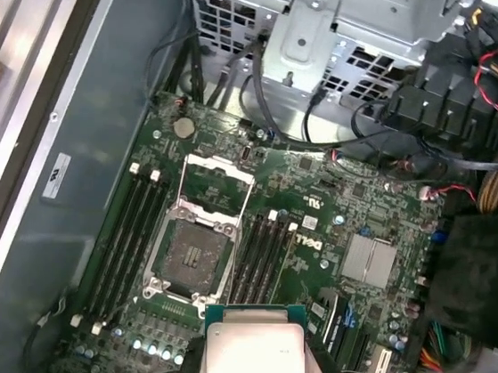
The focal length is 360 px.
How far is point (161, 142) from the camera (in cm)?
34.1
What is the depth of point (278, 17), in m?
0.27
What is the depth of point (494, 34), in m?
0.26
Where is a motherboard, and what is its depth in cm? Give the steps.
Location: (224, 214)
Edges: (99, 238), (404, 350)
Span in pixels = √((404 − 99)² + (350 − 238)²) = 325 px
Physical span ≈ 30.2 cm
Depth = focal length × physical span / span in pixels = 360 × 30.2 / 325 = 33.5 cm
